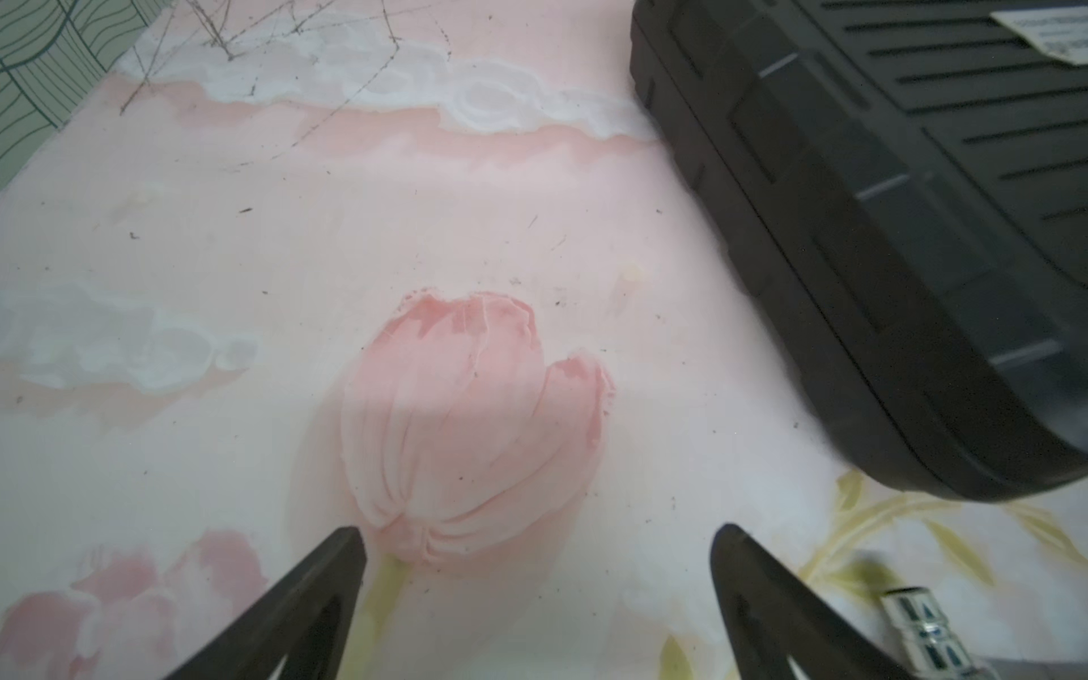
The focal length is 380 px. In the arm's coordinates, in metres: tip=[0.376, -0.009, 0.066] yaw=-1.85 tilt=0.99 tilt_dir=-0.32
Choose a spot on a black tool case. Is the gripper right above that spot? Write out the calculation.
Black tool case: pixel (874, 133)
Spot straight below the gripper: (530, 552)
Error right in the image ≈ 0.117 m
Error up in the image ≈ 0.119 m
Image right, in the arm's axes = (cos(yaw), sin(yaw)) = (cos(-1.85), sin(-1.85)) = (-0.276, -0.961)
Image up, in the arm's axes = (-sin(yaw), cos(yaw)) = (0.961, -0.276)
Move = error right * image right + error up * image up = 0.117 * (-0.276, -0.961) + 0.119 * (0.961, -0.276) = (0.082, -0.145) m
Target = tip + move = (0.376, -0.009) + (0.082, -0.145) = (0.458, -0.154) m
Length of the move = sqrt(0.082^2 + (-0.145)^2) = 0.167 m
Lined up (within 0.02 m)? 0.167 >= 0.02, so no
